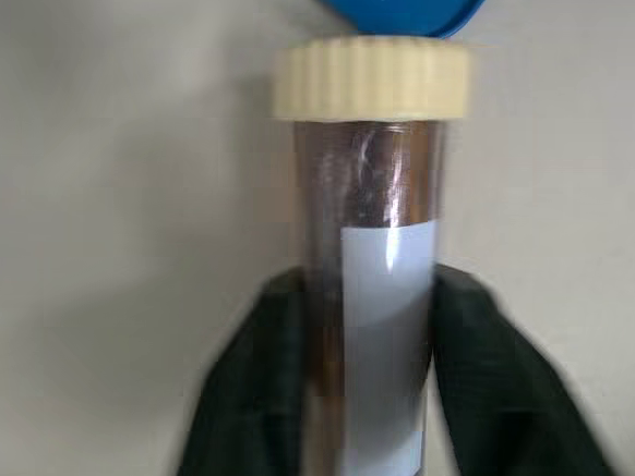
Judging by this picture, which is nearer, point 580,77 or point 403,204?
point 403,204

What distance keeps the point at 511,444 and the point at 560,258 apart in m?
0.06

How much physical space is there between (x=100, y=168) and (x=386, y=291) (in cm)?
7.1

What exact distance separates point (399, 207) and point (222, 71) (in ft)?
0.16

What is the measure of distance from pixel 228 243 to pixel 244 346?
40 millimetres

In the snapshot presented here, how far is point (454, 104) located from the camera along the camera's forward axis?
7.2 centimetres

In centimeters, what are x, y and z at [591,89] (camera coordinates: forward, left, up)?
(9.5, -6.1, 3.3)

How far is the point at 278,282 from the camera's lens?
83mm

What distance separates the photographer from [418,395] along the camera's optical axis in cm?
8.6

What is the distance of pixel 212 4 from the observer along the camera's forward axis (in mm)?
89

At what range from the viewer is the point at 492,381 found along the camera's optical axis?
0.206 ft

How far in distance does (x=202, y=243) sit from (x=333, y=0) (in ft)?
0.20

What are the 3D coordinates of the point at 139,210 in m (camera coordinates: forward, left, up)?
(0.102, 0.042, 0.006)

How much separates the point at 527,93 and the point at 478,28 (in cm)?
1.8

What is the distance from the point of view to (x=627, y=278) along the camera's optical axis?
0.359ft

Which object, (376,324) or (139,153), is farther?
(139,153)

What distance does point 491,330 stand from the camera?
2.68 inches

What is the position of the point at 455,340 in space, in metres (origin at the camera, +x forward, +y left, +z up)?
(0.072, -0.023, -0.017)

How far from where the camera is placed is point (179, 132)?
0.317 feet

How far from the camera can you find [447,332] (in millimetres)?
75

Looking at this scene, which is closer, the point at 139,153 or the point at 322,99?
the point at 322,99
